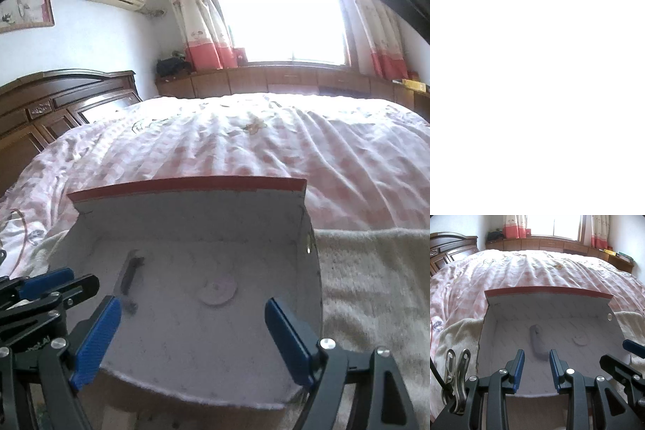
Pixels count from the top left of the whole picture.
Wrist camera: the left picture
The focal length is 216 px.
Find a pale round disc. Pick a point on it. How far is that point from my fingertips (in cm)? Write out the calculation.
Where the fingertips would meet: pixel (192, 300), depth: about 12.9 cm
Pale round disc: pixel (218, 290), depth: about 20.5 cm
Forward = object depth - fingertip depth = 20.5 - 12.9 = 7.6 cm
Right of the fingertips: about 2.6 cm
Down from the fingertips: about 1.1 cm
Distance = sqrt(forward^2 + right^2 + down^2) = sqrt(7.6^2 + 2.6^2 + 1.1^2) = 8.1 cm
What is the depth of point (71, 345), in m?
0.069
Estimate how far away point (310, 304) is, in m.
0.141
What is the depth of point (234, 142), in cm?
36.6
